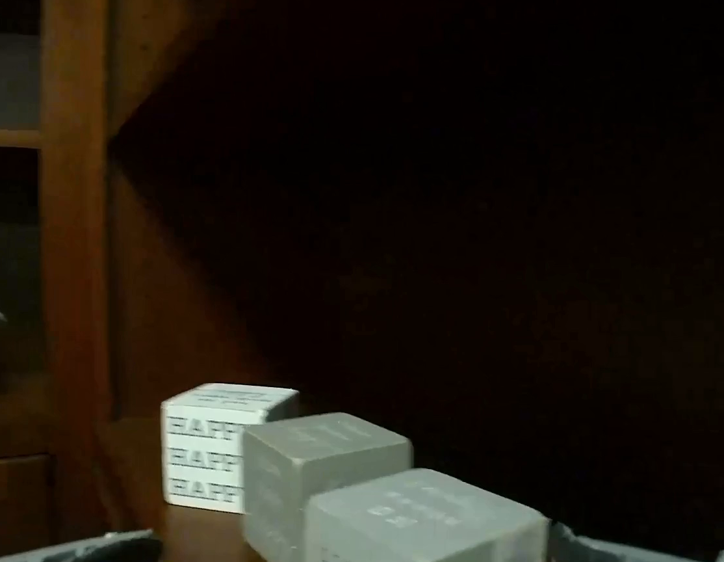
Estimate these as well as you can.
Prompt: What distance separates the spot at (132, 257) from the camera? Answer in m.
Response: roughly 0.667 meters

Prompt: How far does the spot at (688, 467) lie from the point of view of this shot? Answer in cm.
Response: roughly 37.1 centimeters

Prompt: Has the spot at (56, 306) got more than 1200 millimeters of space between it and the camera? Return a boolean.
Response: false

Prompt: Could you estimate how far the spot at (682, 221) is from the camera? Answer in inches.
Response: roughly 15.3 inches

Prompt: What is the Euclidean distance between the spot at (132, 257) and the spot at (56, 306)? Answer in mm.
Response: roughly 95 millimeters

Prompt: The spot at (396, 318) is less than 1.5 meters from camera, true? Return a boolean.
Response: true

